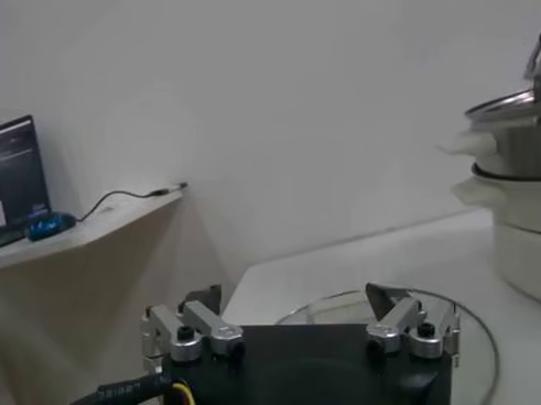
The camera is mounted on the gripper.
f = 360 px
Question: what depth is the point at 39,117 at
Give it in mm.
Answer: 830 mm

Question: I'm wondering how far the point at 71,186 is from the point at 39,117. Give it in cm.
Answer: 17.0 cm

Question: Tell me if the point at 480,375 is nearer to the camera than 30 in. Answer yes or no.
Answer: Yes

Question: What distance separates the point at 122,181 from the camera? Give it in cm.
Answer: 83.1 cm

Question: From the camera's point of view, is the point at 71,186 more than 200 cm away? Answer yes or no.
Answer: No

